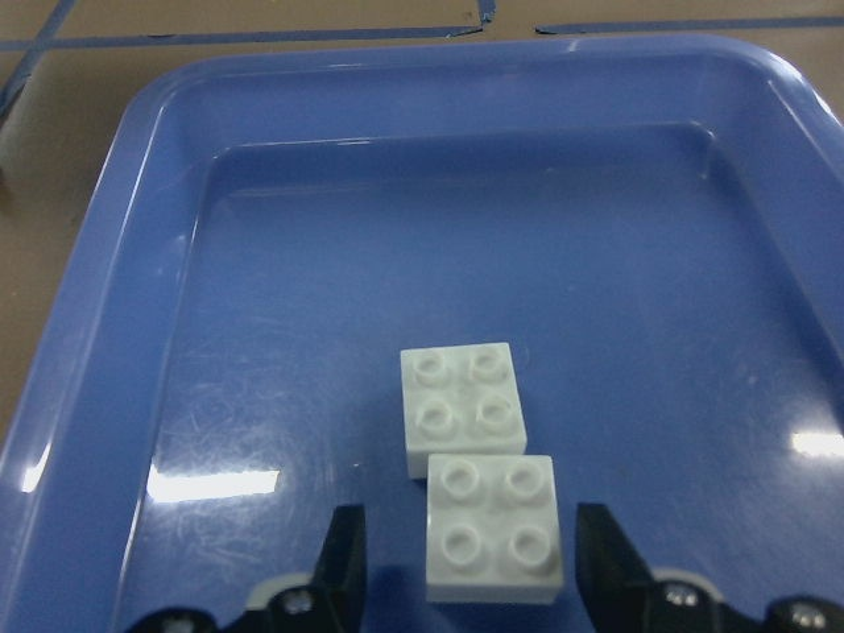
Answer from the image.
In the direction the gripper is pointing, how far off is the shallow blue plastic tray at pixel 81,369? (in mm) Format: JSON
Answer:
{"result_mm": 11}
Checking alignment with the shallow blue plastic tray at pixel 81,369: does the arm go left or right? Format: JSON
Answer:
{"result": "left"}
